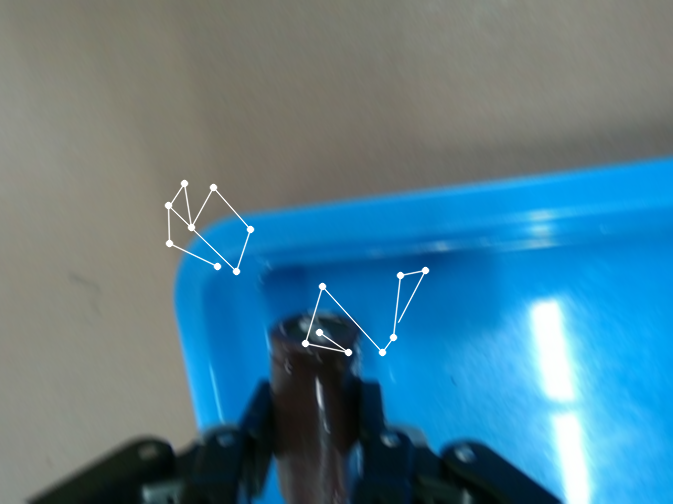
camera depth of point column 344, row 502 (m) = 0.14
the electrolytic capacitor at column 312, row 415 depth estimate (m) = 0.13
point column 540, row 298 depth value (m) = 0.16
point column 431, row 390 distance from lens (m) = 0.18
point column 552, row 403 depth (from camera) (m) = 0.17
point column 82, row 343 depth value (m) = 0.23
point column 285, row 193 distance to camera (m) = 0.19
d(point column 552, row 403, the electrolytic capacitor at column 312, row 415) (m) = 0.10
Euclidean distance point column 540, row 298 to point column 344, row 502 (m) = 0.10
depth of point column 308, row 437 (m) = 0.13
